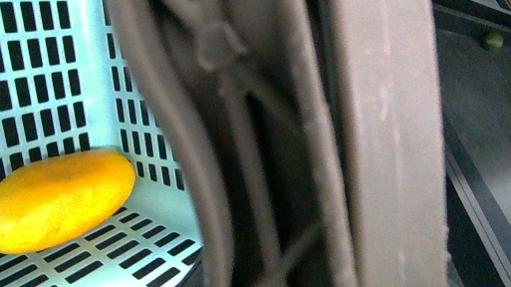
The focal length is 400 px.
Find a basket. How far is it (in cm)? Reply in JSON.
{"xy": [33, 84], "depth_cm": 29.6}
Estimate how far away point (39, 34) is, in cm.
29.6
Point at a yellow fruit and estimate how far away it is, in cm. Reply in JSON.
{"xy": [53, 200], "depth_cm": 26.3}
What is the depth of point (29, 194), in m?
0.259
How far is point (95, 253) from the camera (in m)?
0.273
